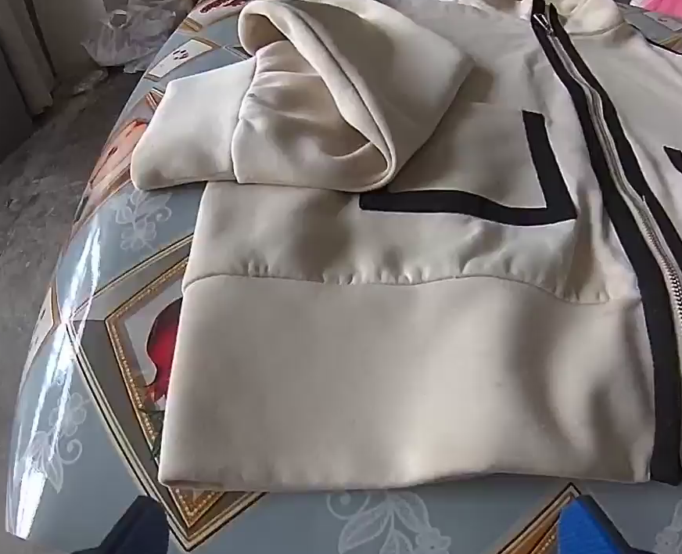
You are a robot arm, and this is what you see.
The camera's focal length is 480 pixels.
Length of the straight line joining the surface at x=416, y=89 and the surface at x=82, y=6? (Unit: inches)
The straight-line distance between the surface at x=416, y=89 and the surface at x=82, y=6 is 61.4 in.
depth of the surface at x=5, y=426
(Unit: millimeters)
The distance from the camera to the surface at x=5, y=426 is 660 mm.
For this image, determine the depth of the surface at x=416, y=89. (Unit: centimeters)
From the viewpoint of this photo, the surface at x=416, y=89 is 29.3 cm away.
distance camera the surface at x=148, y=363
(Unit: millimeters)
The surface at x=148, y=363 sits 196 mm from the camera.
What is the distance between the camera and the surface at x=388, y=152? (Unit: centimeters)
The surface at x=388, y=152 lies at roughly 24.3 cm from the camera.
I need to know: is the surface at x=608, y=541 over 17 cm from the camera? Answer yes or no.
No.
